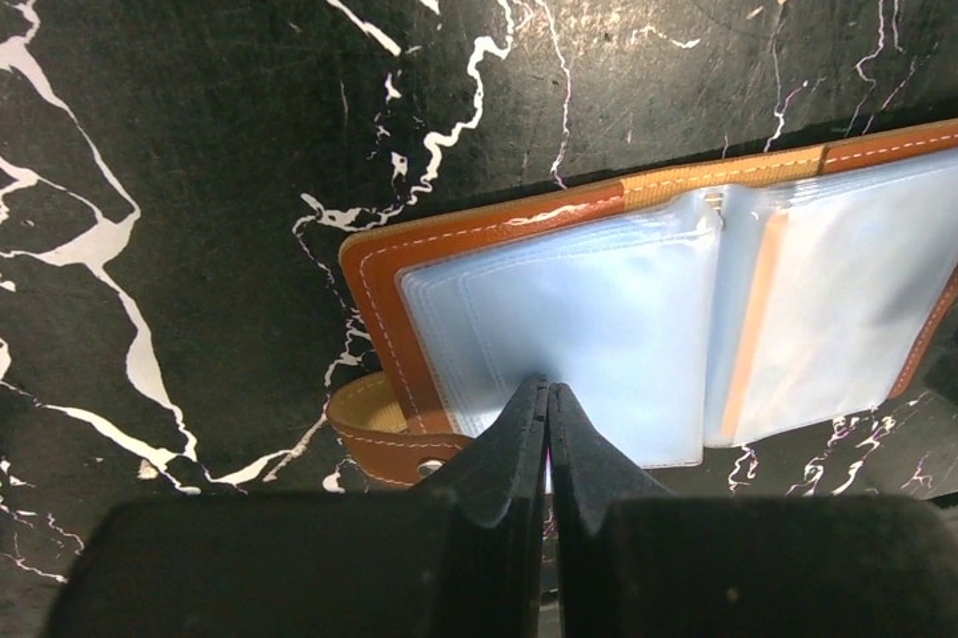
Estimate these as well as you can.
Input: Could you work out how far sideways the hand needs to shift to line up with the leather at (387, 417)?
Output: From here, 0.038 m left.
